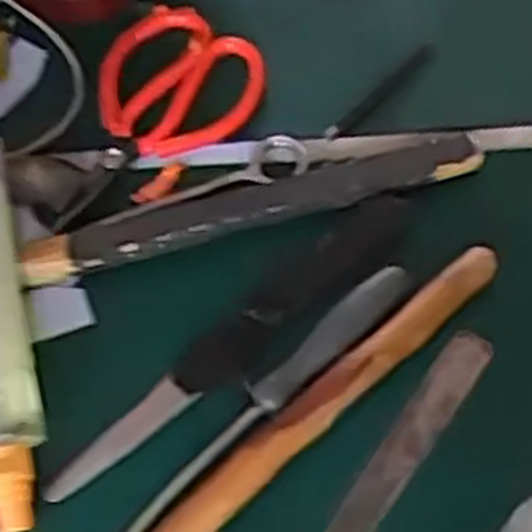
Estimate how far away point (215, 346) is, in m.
0.523
